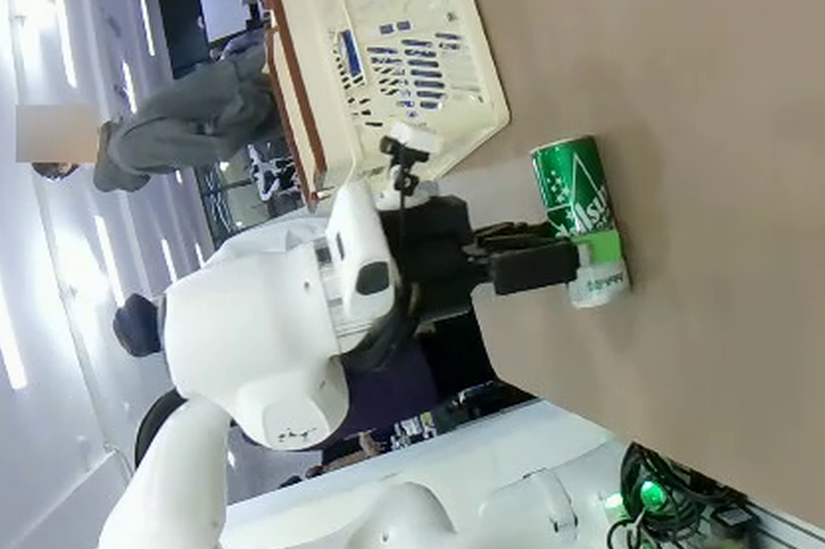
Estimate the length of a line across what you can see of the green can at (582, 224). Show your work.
Actual size: about 13.3 cm
Edge pixels: (560, 140), (604, 301)
Apparent size = sqrt((604 - 560)^2 + (301 - 140)^2) = 167 px
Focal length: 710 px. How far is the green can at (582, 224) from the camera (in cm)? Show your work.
Distance = focal length * actual size / apparent size = 710 * 13.3 / 167 = 56.5 cm
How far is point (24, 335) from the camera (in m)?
2.945
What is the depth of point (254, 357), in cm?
47.2
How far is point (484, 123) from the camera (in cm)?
69.5
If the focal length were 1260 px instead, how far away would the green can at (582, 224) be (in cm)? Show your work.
Distance = focal length * actual size / apparent size = 1260 * 13.3 / 167 = 100.3 cm
